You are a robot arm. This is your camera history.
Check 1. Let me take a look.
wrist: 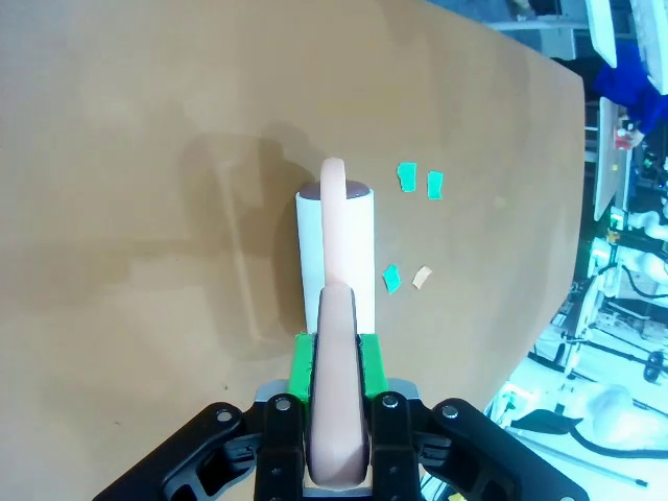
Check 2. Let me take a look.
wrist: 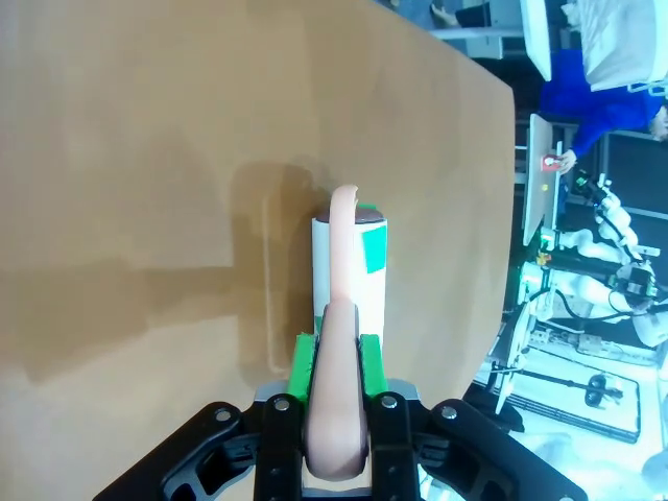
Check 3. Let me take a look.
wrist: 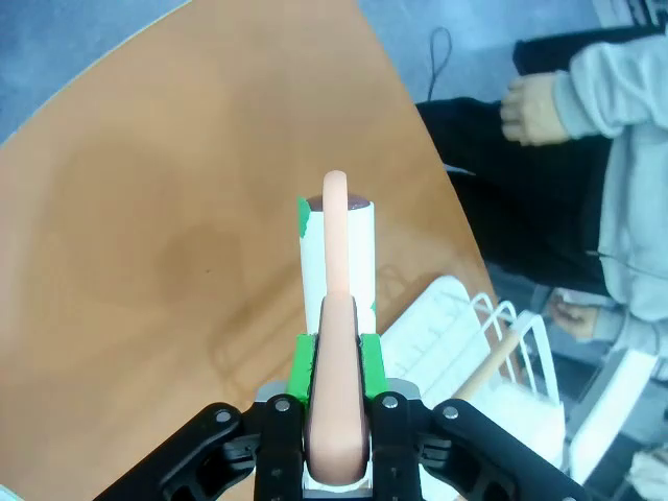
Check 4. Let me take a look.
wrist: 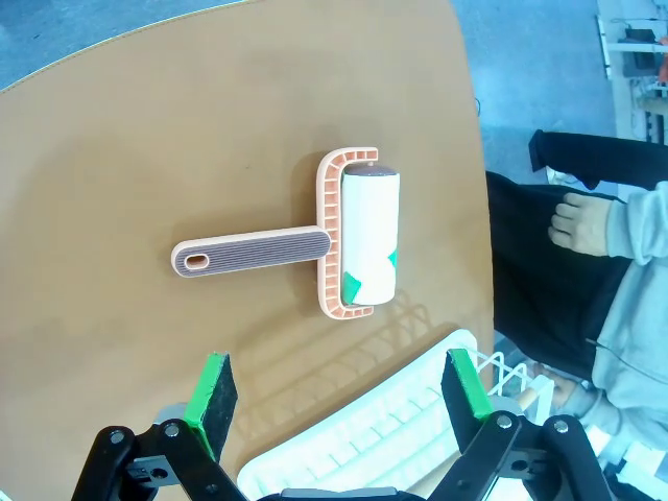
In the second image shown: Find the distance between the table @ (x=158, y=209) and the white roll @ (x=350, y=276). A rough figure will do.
about 86 mm
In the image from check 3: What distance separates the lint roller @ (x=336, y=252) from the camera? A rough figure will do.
about 157 mm
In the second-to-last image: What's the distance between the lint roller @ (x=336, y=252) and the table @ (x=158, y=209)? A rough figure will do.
about 180 mm
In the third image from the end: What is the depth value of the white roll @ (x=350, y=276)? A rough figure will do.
about 162 mm
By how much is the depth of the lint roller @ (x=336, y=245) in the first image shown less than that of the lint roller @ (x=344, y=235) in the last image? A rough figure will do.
109 mm
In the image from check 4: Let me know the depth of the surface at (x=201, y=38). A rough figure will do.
about 209 mm
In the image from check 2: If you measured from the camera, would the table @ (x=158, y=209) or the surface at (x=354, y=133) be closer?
the table @ (x=158, y=209)
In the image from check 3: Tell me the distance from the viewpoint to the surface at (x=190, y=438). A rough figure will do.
about 85 mm
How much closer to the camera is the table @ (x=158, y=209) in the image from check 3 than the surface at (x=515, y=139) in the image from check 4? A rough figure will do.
1457 mm
